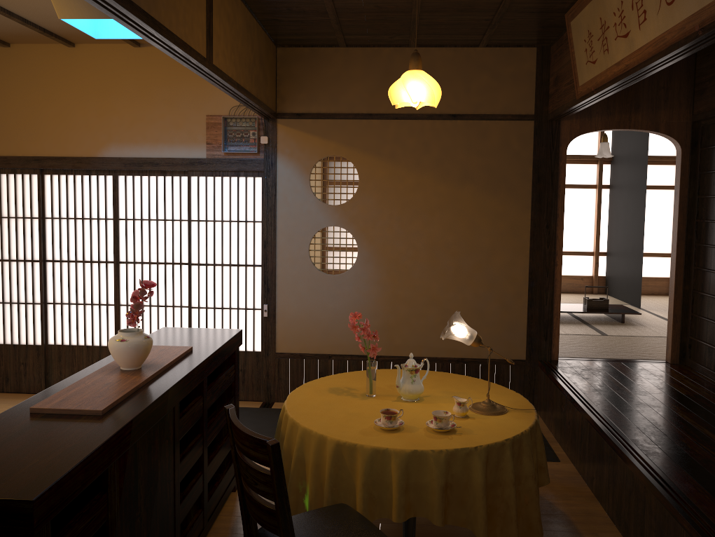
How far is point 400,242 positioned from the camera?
5256mm

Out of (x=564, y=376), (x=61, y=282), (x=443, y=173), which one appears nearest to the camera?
(x=564, y=376)

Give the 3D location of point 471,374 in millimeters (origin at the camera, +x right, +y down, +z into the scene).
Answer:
(974, 904, 5325)

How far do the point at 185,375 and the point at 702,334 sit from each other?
4.14 metres

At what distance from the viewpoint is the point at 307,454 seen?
9.58ft

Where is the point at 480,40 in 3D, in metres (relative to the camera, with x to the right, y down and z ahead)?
(0.98, -1.81, 4.88)

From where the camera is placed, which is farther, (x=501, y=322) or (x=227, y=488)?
(x=501, y=322)

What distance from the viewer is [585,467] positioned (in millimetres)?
3984

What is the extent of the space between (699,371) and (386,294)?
2.57 m

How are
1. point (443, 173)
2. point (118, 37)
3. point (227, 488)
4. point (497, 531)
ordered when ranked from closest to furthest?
point (497, 531)
point (227, 488)
point (118, 37)
point (443, 173)

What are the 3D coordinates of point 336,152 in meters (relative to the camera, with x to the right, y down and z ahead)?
(-0.18, -0.98, 5.21)

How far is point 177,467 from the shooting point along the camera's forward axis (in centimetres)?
272

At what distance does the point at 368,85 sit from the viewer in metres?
5.14

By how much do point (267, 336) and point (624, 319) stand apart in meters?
4.12

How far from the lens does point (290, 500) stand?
2950 millimetres

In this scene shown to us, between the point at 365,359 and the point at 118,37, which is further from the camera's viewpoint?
the point at 365,359

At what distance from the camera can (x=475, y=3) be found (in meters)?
3.98

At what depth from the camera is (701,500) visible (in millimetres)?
2805

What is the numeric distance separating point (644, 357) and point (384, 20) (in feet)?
11.8

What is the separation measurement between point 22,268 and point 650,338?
728 cm

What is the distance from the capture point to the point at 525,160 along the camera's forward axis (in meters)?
5.12

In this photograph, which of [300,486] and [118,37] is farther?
[118,37]

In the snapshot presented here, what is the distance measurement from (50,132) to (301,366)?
2972 millimetres
